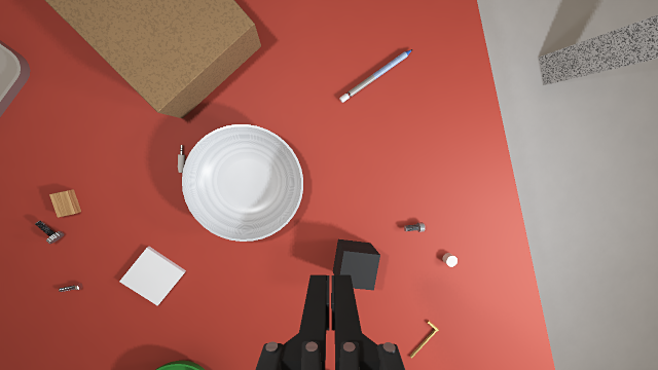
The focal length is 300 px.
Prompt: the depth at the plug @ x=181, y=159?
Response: 41.7 centimeters

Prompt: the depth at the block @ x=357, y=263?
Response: 42.2 centimeters

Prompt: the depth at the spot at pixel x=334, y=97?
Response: 44.0 centimeters

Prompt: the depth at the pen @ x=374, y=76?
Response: 43.5 centimeters

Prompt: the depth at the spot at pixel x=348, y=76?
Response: 43.9 centimeters

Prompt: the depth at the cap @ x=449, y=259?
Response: 48.4 centimeters

